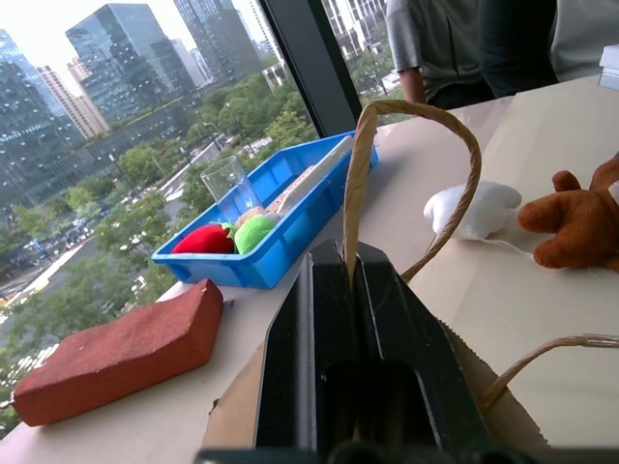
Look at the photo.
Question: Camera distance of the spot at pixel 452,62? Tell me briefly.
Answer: The camera is 1065 mm from the spot at pixel 452,62.

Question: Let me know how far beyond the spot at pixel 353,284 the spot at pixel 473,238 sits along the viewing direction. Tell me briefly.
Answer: 251 mm, approximately.

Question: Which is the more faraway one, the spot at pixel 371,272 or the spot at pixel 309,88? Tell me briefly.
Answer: I'd go with the spot at pixel 309,88.

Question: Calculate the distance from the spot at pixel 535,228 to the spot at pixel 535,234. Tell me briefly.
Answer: About 29 mm apart.

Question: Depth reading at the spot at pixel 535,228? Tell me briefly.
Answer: About 293 mm.

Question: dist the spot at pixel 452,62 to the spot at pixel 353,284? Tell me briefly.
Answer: They're about 1178 mm apart.

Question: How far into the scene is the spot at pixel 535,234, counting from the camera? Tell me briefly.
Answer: The camera is 318 mm from the spot at pixel 535,234.

